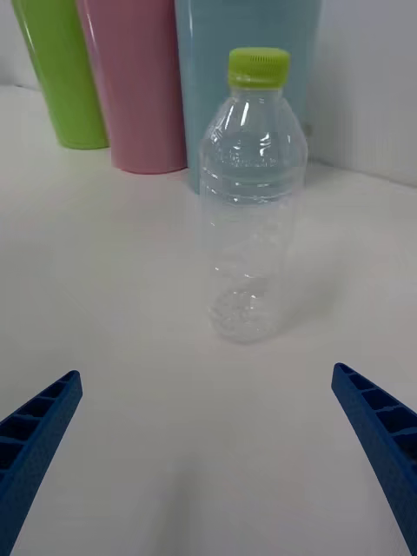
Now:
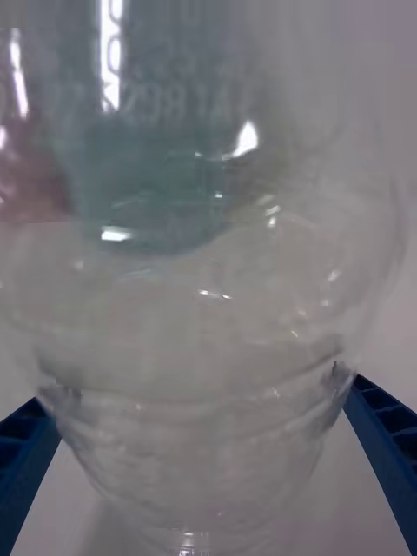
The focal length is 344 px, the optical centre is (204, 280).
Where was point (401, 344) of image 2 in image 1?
[379, 275]
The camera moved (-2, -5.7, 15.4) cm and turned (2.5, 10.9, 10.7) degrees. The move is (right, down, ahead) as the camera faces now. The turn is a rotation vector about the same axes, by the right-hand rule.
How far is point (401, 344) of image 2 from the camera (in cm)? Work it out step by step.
In image 1: (379, 275)
Lens distortion: small
With the camera's turn undone = (379, 275) rotated by (-2.5, -10.9, -10.7) degrees = (301, 266)
Parallax in x = 301 - 401 = -100 px
Pixels from centre = 301 - 204 = 97 px
Depth = (focal length · move right - pixels from centre · move ahead) / parallax = (344 · (-2) - 97 · 15.4) / (-100) = (-688 - 1493.8) / (-100) = -2181.8 / (-100) = 21.8 cm
